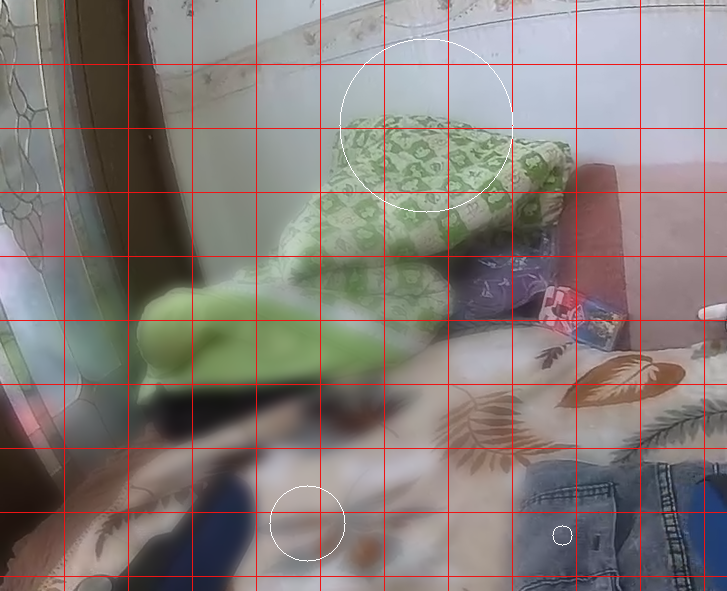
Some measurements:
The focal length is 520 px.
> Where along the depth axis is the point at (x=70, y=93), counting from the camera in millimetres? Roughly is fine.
894 millimetres.
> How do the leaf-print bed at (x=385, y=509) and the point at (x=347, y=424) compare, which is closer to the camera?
The leaf-print bed at (x=385, y=509).
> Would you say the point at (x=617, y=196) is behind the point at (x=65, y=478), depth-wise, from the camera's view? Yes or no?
No.
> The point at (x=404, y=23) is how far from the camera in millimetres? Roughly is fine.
907 millimetres.
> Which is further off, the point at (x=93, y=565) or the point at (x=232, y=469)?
The point at (x=232, y=469).
